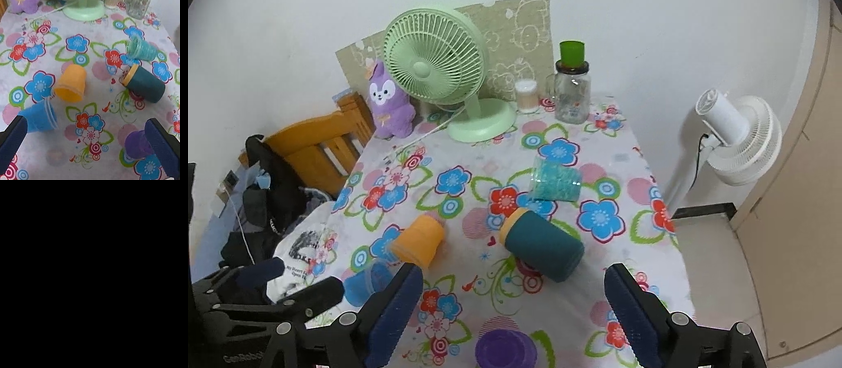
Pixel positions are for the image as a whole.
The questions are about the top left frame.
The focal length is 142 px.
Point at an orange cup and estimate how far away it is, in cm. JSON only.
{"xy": [71, 86], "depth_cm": 28.7}
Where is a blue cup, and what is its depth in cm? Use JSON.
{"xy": [40, 118], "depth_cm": 25.8}
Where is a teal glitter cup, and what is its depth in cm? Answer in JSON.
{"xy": [141, 50], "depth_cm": 37.8}
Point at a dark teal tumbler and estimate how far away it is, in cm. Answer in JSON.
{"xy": [143, 86], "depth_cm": 33.1}
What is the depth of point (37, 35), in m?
0.45
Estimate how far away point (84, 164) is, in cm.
27.1
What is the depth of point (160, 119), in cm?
33.4
